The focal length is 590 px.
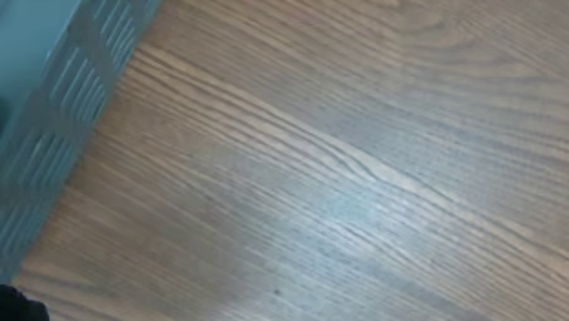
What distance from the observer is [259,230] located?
1.387 feet

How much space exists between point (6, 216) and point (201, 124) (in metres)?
0.176

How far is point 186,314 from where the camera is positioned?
1.357ft

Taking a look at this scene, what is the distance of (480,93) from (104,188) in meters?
0.285

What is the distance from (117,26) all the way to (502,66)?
300 mm

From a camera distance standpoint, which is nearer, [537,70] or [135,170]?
[135,170]

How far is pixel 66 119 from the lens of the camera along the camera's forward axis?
28.4cm

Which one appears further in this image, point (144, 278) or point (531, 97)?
point (531, 97)

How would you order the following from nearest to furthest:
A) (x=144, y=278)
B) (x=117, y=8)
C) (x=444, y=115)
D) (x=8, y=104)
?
1. (x=8, y=104)
2. (x=117, y=8)
3. (x=144, y=278)
4. (x=444, y=115)

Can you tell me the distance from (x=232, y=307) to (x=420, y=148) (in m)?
0.176

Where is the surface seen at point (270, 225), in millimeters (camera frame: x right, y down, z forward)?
(-9, 45, 424)

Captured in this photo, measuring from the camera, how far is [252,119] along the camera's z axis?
429 mm

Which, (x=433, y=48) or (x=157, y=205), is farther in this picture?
(x=433, y=48)

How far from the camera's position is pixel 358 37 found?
0.442 m

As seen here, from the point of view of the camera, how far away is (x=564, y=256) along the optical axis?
1.459ft

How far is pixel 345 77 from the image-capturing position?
43.8cm

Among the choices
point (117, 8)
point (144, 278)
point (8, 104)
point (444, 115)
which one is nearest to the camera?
point (8, 104)

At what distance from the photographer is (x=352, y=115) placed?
0.436 metres

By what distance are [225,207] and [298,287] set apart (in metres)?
0.076

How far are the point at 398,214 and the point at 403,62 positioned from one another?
11.4 centimetres

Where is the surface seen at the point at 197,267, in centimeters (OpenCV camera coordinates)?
(-5.9, 7.2, 41.7)

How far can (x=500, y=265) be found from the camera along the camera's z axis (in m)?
0.439

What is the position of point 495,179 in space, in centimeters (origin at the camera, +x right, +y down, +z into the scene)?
(16.0, 1.4, 44.4)
